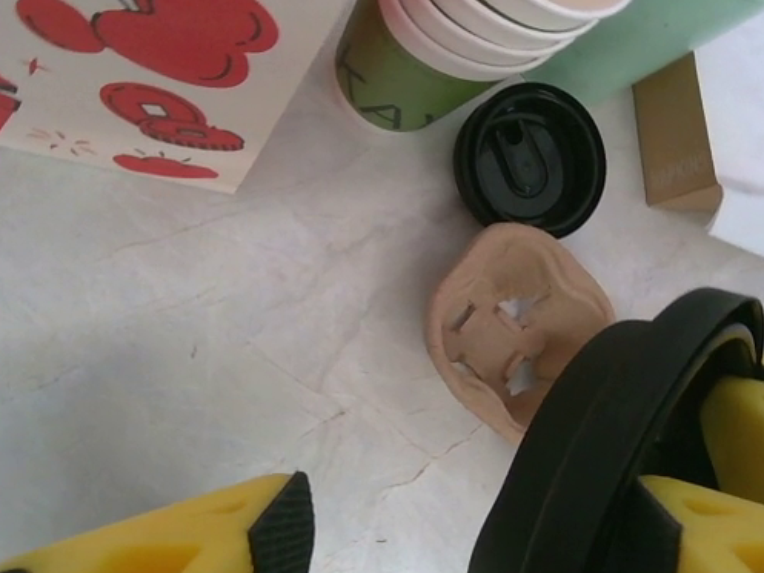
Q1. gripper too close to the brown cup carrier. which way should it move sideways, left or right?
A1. left

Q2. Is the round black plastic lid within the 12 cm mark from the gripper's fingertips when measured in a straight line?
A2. No.

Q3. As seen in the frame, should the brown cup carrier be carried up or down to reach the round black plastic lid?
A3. up

